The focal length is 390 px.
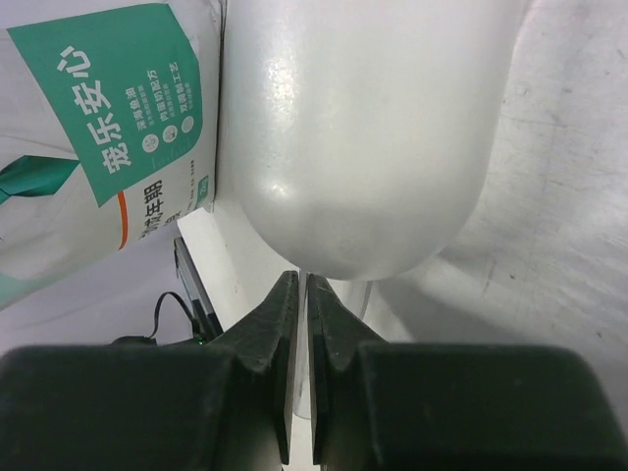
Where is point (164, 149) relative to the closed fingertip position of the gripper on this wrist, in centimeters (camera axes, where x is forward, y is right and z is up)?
(11.7, -9.9, 7.7)

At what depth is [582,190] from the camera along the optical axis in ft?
0.246

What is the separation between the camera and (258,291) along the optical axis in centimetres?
29.6

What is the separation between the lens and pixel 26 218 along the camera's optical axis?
212mm

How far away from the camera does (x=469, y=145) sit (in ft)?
0.315

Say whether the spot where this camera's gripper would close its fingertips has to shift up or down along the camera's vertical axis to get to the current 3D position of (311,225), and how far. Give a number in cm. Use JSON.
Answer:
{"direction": "up", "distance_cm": 2.1}

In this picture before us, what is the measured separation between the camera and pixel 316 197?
112 millimetres

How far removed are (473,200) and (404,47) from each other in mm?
42

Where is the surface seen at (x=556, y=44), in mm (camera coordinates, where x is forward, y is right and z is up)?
(74, 48, 37)

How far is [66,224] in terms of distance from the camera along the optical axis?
23.2 cm

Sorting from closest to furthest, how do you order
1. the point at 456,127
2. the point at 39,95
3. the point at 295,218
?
the point at 456,127 → the point at 295,218 → the point at 39,95

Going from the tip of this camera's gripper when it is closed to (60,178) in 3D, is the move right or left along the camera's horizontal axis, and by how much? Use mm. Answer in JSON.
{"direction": "left", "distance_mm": 139}

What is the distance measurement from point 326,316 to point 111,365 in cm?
7.0

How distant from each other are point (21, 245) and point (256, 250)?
141 mm

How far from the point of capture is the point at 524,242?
0.088 metres

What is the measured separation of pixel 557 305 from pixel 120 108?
24.0 cm

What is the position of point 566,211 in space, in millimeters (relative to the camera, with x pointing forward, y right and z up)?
(78, 52, 5)

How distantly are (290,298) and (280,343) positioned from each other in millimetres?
35

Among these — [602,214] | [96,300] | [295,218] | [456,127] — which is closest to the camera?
[602,214]

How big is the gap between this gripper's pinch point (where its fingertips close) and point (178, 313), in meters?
0.513

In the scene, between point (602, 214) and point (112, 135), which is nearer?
point (602, 214)

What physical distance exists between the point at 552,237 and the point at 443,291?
3.9 cm

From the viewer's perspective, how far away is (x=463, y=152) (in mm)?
97

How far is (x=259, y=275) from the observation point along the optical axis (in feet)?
0.934

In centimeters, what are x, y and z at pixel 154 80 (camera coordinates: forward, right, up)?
(23.9, -9.8, 9.6)

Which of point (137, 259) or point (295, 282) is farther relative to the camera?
point (137, 259)
